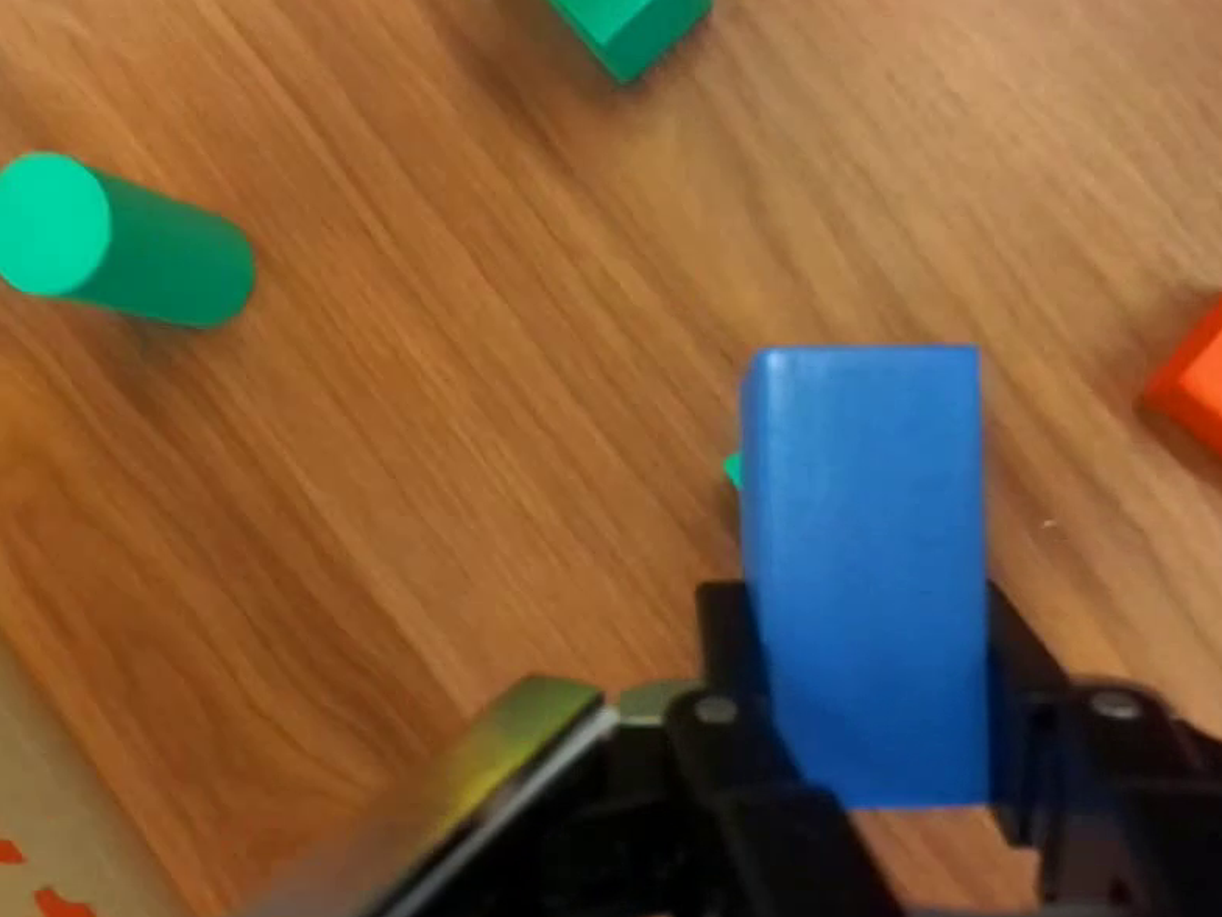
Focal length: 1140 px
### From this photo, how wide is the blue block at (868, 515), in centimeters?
3.2 cm.

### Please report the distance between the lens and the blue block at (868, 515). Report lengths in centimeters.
15.5 cm.

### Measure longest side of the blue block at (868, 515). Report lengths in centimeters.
6.3 cm.

